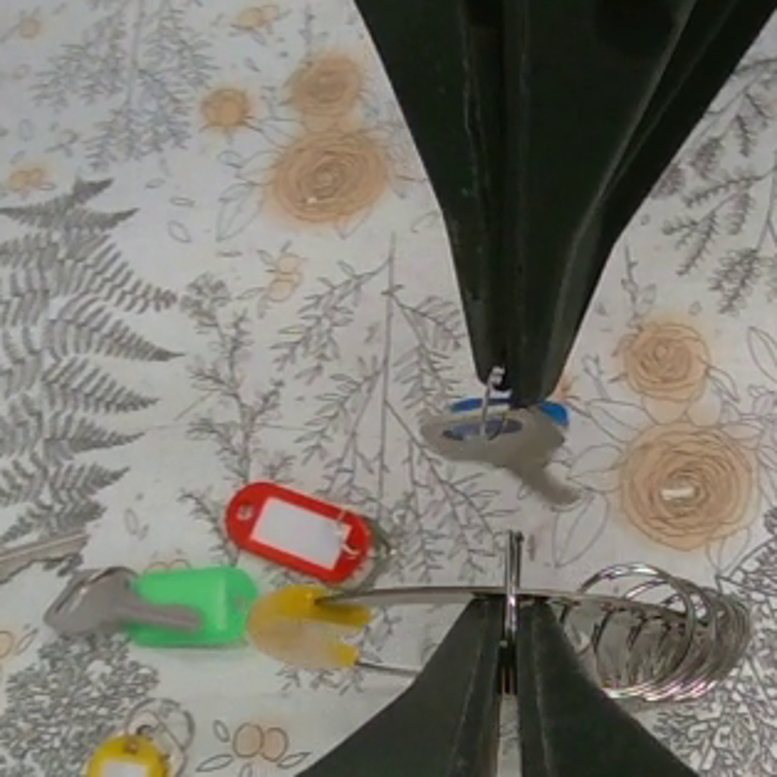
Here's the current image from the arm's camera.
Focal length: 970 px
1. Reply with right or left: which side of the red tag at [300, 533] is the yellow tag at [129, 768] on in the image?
left
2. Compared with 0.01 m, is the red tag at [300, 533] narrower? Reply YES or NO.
NO
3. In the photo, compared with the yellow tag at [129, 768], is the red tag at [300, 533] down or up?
up
